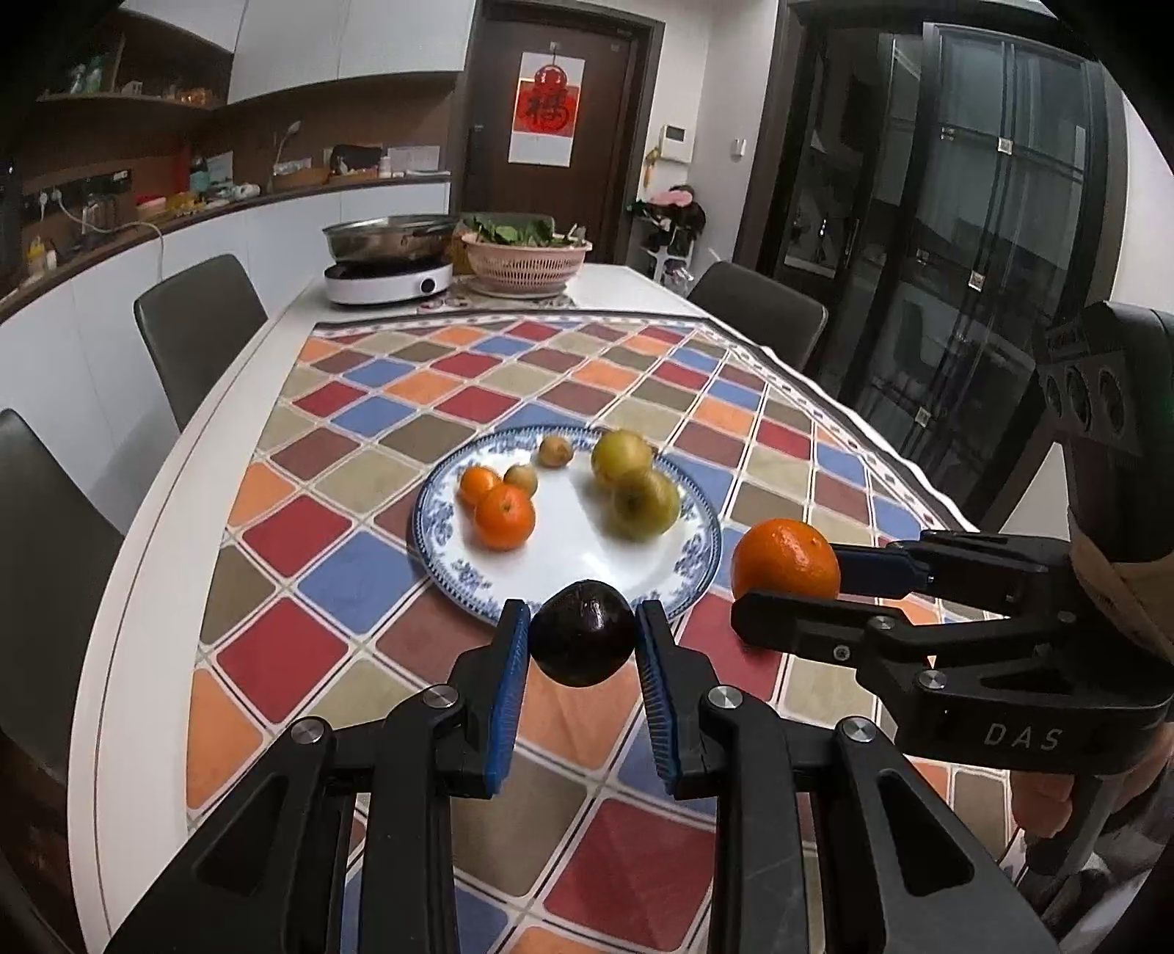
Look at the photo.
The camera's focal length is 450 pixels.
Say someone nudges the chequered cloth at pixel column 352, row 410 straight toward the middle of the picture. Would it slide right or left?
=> right
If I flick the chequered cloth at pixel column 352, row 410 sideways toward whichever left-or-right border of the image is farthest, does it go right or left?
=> right
